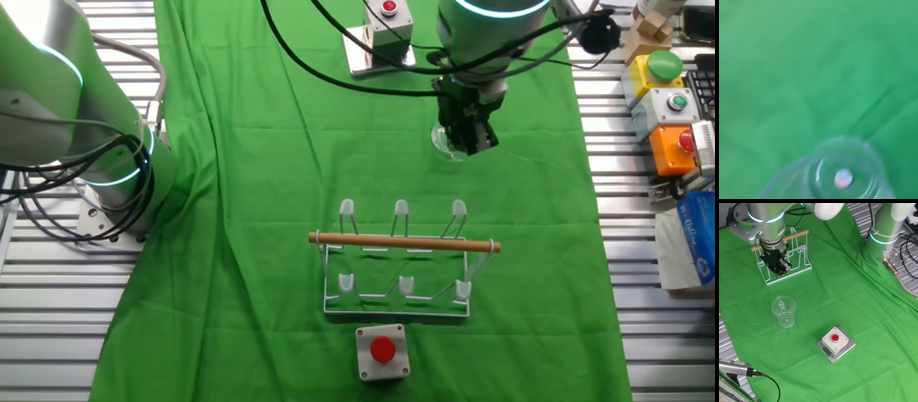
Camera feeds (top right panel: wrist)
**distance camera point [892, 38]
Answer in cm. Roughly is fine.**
The distance between the lens and point [892, 38] is 39 cm.

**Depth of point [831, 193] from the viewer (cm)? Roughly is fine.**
Relative to the camera, point [831, 193] sits at a depth of 41 cm.

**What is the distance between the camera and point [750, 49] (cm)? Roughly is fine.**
Judging by eye, point [750, 49] is 41 cm from the camera.

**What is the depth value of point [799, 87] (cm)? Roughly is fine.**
From the lens, point [799, 87] is about 40 cm away.

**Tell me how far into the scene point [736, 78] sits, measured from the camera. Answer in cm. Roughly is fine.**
In camera coordinates, point [736, 78] has a depth of 41 cm.

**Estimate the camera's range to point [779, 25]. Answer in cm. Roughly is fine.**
Looking through the camera, point [779, 25] is about 40 cm away.

